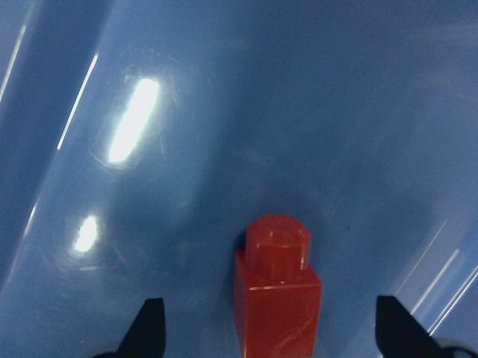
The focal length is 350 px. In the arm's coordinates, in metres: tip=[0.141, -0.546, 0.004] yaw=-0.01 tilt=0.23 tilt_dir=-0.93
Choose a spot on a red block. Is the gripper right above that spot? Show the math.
Red block: pixel (277, 297)
Going straight down, the gripper lands at: (267, 304)
Offset right in the picture ~ 0.001 m
Offset up in the picture ~ 0.014 m
Picture right, in the arm's axes = (cos(yaw), sin(yaw)) = (cos(-0.01), sin(-0.01)) = (1.000, -0.010)
Picture up, in the arm's axes = (-sin(yaw), cos(yaw)) = (0.010, 1.000)
Move = offset right * picture right + offset up * picture up = 0.001 * (1.000, -0.010) + 0.014 * (0.010, 1.000) = (0.001, 0.014) m
Goal = tip + move = (0.141, -0.546) + (0.001, 0.014) = (0.142, -0.532) m
Distance to move = sqrt(0.001**2 + 0.014**2) = 0.014 m
Lined up (within 0.02 m)? 0.014 < 0.02, so yes
